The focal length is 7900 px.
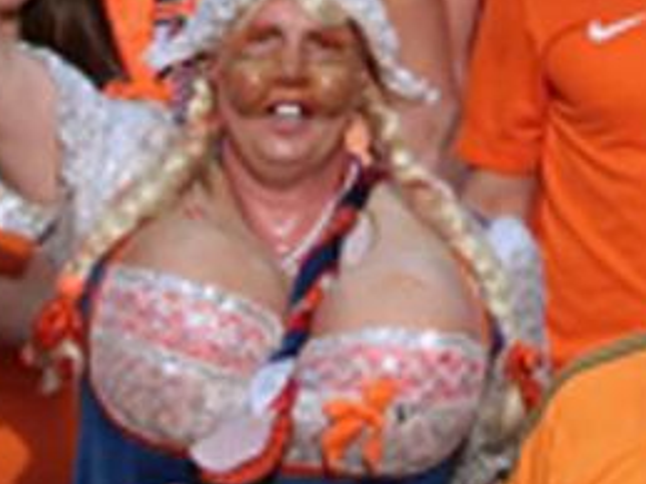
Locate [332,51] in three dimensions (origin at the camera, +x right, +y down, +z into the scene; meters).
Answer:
(0.02, -0.33, 13.59)

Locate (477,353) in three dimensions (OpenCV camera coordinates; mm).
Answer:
(261, 187, 13318)

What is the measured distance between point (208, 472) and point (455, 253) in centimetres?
89

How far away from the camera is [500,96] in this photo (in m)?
16.7

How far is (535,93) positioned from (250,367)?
11.6ft

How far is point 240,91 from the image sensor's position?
13.5 m

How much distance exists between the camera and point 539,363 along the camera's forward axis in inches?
537

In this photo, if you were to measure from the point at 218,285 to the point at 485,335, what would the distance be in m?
0.50

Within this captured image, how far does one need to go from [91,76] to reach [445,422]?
357 cm

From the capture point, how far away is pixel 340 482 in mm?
13134

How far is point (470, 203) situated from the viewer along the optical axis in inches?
660

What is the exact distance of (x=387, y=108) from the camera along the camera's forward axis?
45.4ft

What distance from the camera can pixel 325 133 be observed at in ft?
44.7

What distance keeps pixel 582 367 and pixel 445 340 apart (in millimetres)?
387

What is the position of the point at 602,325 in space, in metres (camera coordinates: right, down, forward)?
(0.58, 0.17, 16.54)

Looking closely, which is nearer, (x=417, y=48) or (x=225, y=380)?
(x=225, y=380)

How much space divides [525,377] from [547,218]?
327 cm

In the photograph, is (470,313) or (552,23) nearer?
(470,313)

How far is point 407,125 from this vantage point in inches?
665

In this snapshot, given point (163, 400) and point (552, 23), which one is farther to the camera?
point (552, 23)

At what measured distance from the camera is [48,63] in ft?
47.3
